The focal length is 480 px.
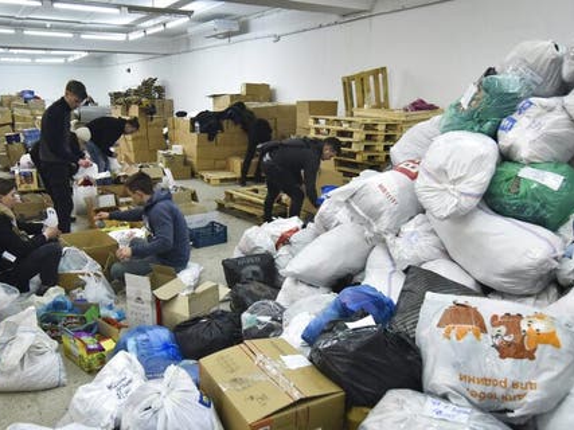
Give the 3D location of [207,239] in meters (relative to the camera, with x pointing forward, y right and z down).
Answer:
(4.53, -0.74, 0.23)

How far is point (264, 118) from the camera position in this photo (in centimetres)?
791

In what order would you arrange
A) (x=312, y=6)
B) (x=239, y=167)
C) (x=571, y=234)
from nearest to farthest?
(x=571, y=234)
(x=312, y=6)
(x=239, y=167)

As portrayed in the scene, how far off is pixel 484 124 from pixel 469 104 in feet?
0.44

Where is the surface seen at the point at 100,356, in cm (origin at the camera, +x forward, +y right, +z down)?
(248, -94, 72)

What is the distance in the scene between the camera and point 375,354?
4.99 feet

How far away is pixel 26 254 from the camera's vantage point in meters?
3.09

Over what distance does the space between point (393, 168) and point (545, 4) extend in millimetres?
3083

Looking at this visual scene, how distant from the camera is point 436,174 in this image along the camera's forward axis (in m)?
2.08

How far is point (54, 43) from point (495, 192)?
40.8 ft

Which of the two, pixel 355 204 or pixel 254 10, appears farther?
pixel 254 10

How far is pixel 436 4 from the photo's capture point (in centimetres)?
564

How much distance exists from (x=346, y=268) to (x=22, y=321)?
1.67 metres

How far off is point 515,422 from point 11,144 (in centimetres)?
922

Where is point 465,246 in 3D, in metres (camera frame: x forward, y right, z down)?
(2.03, 0.77, 0.14)

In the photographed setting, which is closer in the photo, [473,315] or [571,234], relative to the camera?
[473,315]

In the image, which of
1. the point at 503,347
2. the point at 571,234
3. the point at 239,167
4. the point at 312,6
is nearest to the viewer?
the point at 503,347

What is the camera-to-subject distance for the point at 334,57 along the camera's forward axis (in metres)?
7.53

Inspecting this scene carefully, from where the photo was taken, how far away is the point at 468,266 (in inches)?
80.6

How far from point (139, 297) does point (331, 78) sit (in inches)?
231

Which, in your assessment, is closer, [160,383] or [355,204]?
[160,383]

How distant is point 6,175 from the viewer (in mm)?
8711

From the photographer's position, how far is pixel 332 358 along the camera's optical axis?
1.56m
